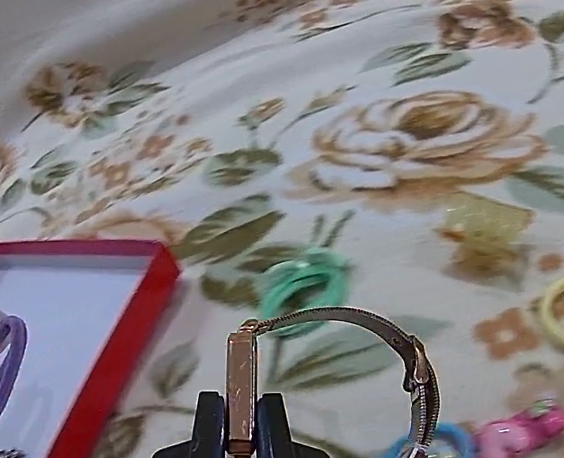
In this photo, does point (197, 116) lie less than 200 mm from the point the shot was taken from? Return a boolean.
false
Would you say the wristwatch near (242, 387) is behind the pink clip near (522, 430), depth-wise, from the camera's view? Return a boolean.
false
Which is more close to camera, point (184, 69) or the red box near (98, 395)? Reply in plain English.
The red box near (98, 395) is the nearer one.
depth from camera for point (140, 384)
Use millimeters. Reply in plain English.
Roughly 249 mm.
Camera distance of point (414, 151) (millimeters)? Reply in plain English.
Close to 291 mm.
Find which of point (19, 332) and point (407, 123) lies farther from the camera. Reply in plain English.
point (407, 123)
